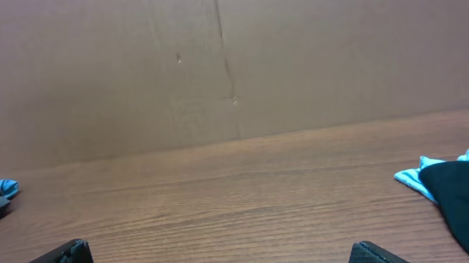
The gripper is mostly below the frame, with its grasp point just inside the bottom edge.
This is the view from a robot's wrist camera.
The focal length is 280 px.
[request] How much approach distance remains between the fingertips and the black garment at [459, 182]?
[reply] Roughly 8.3 in ahead of the tips.
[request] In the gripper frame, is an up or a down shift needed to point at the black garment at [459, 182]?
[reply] It's down.
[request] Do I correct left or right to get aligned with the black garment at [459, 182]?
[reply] Right, as far as I can tell.
